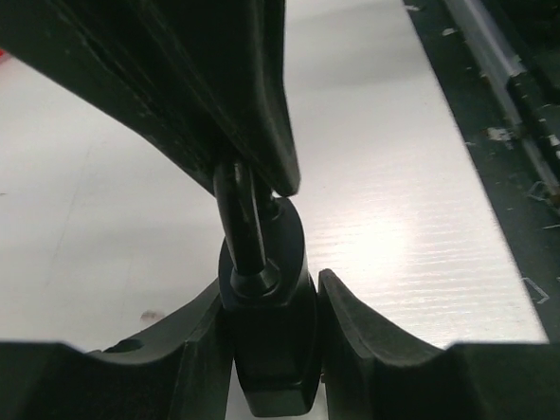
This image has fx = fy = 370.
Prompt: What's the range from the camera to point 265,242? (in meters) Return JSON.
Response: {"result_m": 0.101}

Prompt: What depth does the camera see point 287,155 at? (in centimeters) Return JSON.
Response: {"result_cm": 8.0}

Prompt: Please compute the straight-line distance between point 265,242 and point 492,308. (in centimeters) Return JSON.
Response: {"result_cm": 12.0}

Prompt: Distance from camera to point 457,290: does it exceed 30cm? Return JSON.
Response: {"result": false}

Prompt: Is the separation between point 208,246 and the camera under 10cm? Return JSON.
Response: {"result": false}

